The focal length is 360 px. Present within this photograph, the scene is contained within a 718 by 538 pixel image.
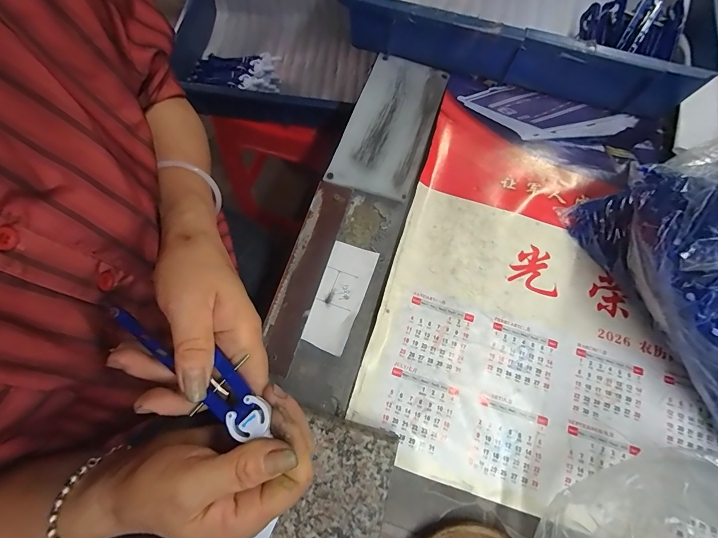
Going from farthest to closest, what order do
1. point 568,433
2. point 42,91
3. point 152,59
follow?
point 568,433 > point 152,59 > point 42,91

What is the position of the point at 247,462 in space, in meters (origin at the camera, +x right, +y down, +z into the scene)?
(-0.060, 0.104, 0.190)

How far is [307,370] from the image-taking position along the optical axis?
0.32m

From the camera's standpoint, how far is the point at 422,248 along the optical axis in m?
0.37

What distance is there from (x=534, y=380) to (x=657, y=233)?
163 mm

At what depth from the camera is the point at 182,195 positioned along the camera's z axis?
0.27 m

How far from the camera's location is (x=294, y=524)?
10.37 inches

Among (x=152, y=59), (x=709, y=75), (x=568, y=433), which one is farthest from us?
(x=709, y=75)

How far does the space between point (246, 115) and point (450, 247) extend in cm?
44.5

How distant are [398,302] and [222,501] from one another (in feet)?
0.69

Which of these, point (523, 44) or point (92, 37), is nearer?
point (92, 37)

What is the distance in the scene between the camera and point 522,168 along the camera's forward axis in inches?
16.19

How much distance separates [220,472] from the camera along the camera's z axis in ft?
0.62

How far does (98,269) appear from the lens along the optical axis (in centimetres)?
23.1

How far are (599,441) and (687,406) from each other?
0.09m

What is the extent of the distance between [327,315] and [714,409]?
1.100 feet

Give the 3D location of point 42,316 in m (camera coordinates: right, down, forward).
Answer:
(-0.184, 0.028, 0.206)

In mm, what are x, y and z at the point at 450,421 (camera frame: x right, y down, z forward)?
(81, 135, 314)

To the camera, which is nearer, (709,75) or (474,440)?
(474,440)

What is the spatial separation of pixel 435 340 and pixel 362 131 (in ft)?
0.81

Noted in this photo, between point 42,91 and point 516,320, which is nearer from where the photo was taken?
point 42,91

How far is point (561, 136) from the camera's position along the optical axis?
0.43 m

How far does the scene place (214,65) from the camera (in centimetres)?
66.3
